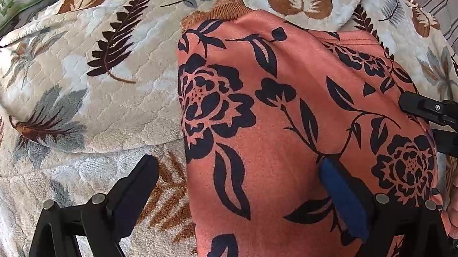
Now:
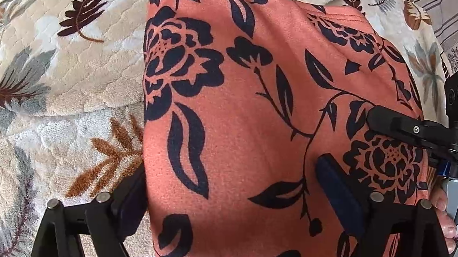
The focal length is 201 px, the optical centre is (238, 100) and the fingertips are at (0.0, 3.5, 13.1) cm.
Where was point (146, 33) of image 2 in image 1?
[180, 79]
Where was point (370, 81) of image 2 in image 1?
[385, 100]
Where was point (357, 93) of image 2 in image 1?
[376, 111]
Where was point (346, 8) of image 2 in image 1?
[357, 32]
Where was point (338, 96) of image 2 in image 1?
[360, 116]
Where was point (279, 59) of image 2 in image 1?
[302, 92]
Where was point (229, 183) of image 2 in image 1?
[267, 205]
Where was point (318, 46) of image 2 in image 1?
[337, 71]
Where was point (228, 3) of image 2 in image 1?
[251, 47]
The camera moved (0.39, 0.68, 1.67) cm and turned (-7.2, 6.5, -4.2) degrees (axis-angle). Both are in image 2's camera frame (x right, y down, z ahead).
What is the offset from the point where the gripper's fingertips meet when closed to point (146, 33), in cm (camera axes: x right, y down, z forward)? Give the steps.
Same point in image 1: (180, 79)
Lens distortion: too large to triangulate
Depth ≈ 11.4 cm
Right of the camera ≈ -5.9 cm
Down from the camera ≈ -4.3 cm
Offset = (right, down, depth) - fingertips = (-5.9, -4.3, 11.4) - (0.0, 3.5, 13.1) = (-5.9, -7.8, -1.7) cm
Is that point where the fingertips would close? no
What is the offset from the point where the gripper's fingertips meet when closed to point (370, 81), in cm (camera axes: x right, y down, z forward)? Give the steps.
Same point in image 1: (385, 100)
Lens distortion: too large to triangulate
Depth ≈ 13.0 cm
Right of the camera ≈ 10.2 cm
Down from the camera ≈ -1.5 cm
Offset = (right, down, depth) - fingertips = (10.2, -1.5, 13.0) - (0.0, 3.5, 13.1) = (10.2, -5.0, -0.1) cm
Is that point where the fingertips would close? no
